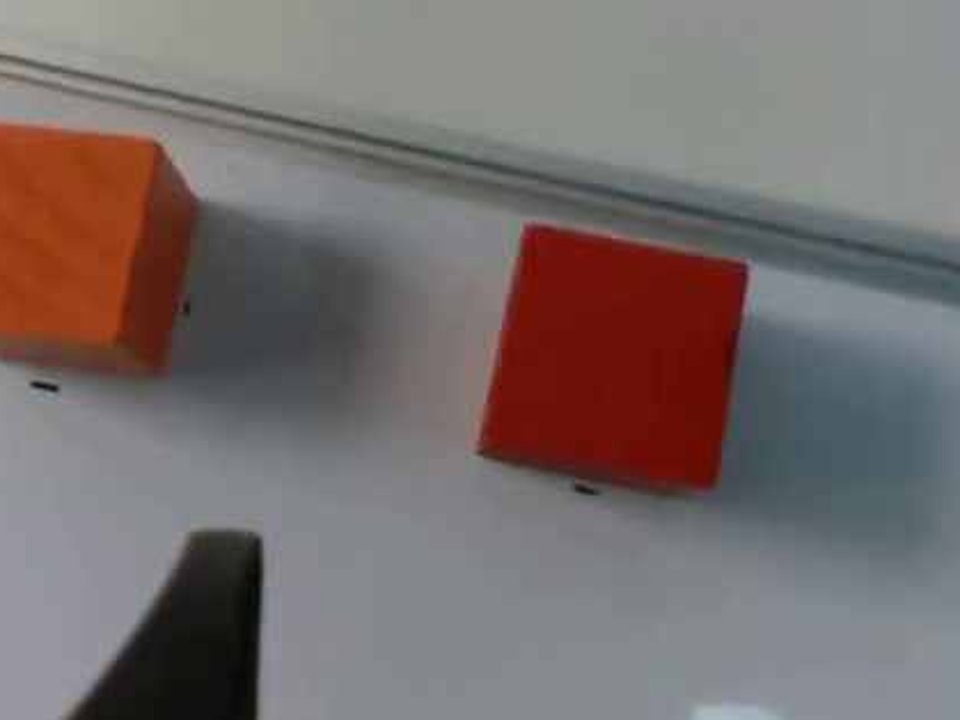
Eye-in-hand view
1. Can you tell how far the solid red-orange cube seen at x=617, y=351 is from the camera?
29.1 cm
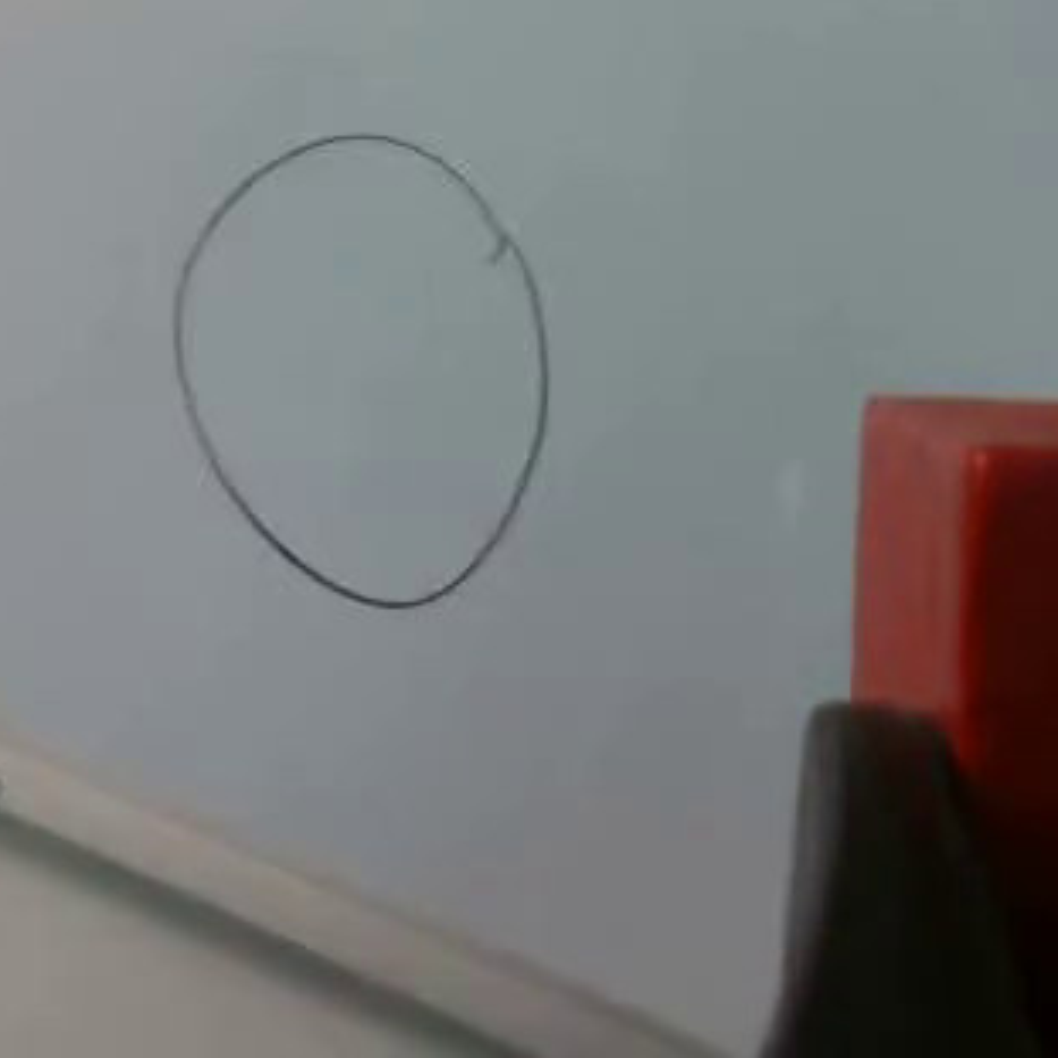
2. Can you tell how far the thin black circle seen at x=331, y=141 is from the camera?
51.8 cm
